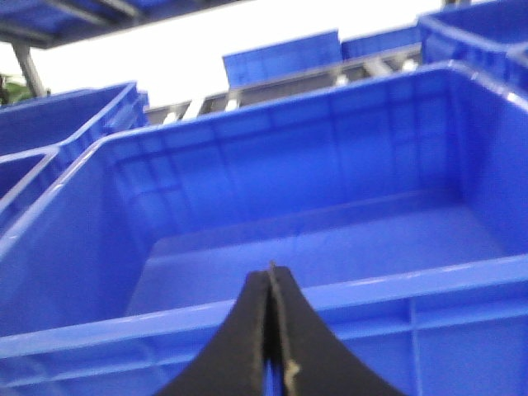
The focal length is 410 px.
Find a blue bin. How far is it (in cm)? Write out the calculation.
Location: (253, 66)
Endpoints: (226, 72), (339, 46)
Size in pixels = sqrt((339 - 226)^2 + (72 - 46)^2) = 116 px
Real size: about 41.9 cm
Distance from the camera = focal length * real size / size in pixels = 410 * 41.9 / 116 = 148.1 cm
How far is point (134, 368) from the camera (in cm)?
22.2
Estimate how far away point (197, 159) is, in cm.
50.1
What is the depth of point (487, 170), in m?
0.402
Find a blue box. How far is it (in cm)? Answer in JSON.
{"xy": [360, 47], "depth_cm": 175.0}
